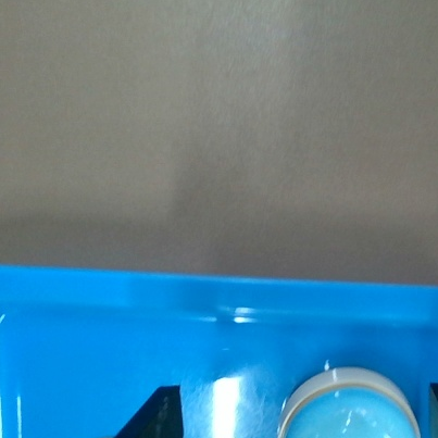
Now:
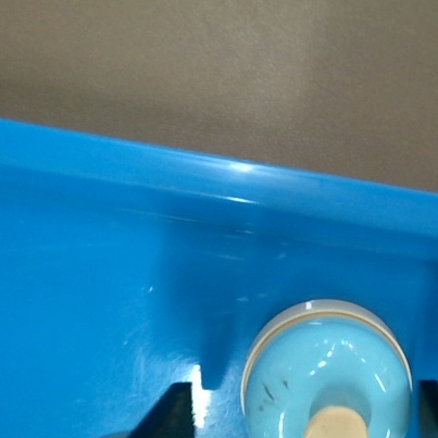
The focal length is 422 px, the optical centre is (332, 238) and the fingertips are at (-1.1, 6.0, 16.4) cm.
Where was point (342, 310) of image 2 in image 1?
[354, 377]
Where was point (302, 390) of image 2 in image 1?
out of view
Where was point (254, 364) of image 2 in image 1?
[288, 432]
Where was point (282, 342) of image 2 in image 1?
[308, 414]
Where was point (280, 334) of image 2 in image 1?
[307, 405]
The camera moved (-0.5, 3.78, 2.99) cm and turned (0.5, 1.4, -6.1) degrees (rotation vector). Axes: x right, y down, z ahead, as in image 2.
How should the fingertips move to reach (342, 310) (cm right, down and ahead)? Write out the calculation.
Same point in image 1: (354, 377)
Lens distortion: small
Without the rotation = (354, 377) rotated by (-0.5, -1.4, 6.1) degrees = (329, 382)
Parallax in y = 382 - 310 = 72 px
Pixels from centre = 382 - 238 = 144 px
Depth = (focal length * move down - pixels from centre * move ahead) / parallax = (422 * 3.78 - 144 * 2.99) / 72 = (1595.16 - 430.56) / 72 = 1164.6 / 72 = 16.2 cm
Right of the camera = (x - centre x) * depth / focal length = (342 - 332) * 16.2 / 422 = 0.4 cm
Down from the camera = (y - centre y) * depth / focal length = (310 - 238) * 16.2 / 422 = 2.8 cm
Offset = (right, down, depth) - fingertips = (0.4, 2.8, 16.2) - (-1.1, 6.0, 16.4) = (1.5, -3.2, -0.2) cm
Between the fingers? no
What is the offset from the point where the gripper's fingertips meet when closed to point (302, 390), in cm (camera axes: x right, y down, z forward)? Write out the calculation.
Same point in image 1: out of view, so can't triangulate
Depth ~ 13.4 cm
Right of the camera = (x - centre x) * depth / focal length = (302 - 332) * 13.4 / 422 = -1.0 cm
Down from the camera = (y - centre y) * depth / focal length = (390 - 238) * 13.4 / 422 = 4.8 cm
Offset = (right, down, depth) - fingertips = (-1.0, 4.8, 13.4) - (-1.1, 6.0, 16.4) = (0.1, -1.2, -3.0) cm
Between the fingers? maybe
